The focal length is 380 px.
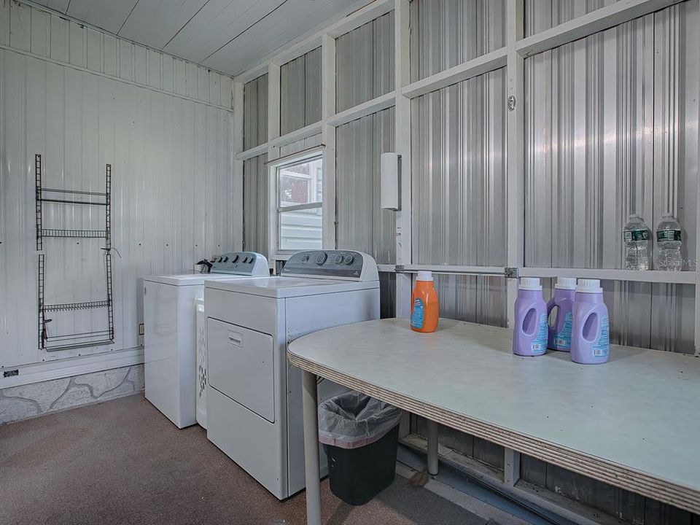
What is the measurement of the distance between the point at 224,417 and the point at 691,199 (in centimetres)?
241

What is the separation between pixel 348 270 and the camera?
7.22 feet

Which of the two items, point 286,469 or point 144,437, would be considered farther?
point 144,437

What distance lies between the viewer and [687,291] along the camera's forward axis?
1.45 m

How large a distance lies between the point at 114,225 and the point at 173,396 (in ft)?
4.74

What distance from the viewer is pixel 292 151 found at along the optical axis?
3.20m

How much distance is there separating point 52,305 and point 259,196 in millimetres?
1794

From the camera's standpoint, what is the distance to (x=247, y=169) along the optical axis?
12.3ft

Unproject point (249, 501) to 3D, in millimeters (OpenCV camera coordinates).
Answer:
(-486, 1150, 1845)

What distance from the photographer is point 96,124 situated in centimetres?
297

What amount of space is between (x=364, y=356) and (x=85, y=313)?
2.62m

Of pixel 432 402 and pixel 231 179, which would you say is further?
pixel 231 179

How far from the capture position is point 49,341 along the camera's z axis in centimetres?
275

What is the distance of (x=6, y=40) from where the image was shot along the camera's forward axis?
2.59 metres

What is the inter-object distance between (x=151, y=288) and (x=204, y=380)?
84 centimetres

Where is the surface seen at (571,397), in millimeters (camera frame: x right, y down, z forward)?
(540, 330, 934)

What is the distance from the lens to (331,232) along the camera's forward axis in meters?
2.80

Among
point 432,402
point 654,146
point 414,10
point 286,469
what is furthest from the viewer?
point 414,10

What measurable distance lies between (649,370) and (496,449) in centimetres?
102

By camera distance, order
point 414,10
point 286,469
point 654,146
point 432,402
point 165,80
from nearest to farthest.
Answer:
1. point 432,402
2. point 654,146
3. point 286,469
4. point 414,10
5. point 165,80

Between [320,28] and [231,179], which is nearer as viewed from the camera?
[320,28]

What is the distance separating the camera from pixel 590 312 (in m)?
1.19

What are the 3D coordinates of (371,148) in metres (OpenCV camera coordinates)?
(0.14, -0.77, 2.57)
